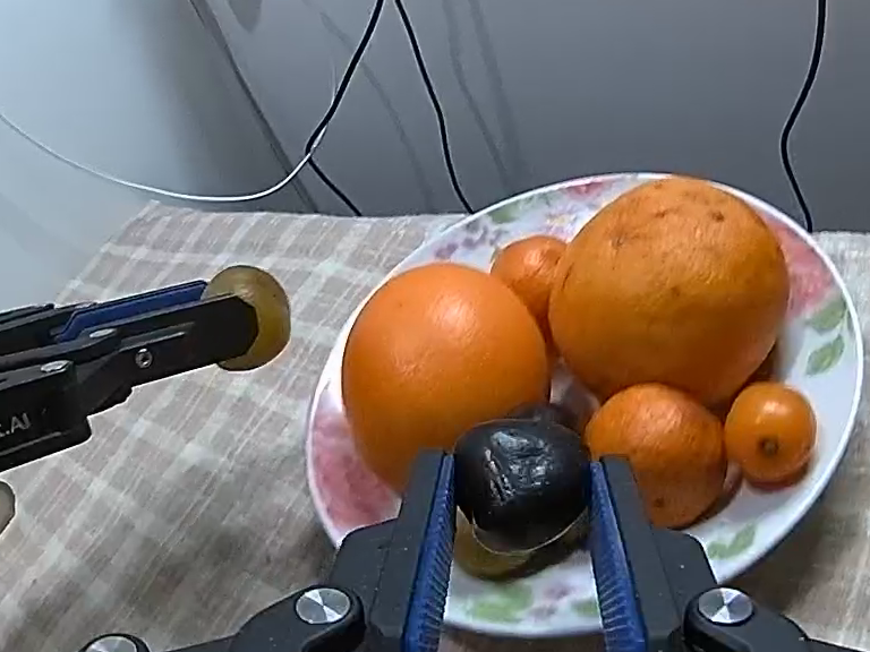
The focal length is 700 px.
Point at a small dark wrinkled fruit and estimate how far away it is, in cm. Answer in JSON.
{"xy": [518, 473], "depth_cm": 11.5}
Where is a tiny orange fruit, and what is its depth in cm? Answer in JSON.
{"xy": [769, 432], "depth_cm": 15.7}
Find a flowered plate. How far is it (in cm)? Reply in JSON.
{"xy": [820, 341], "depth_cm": 19.2}
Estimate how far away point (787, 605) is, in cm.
16.5
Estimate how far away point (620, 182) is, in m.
0.267
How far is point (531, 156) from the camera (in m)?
0.508
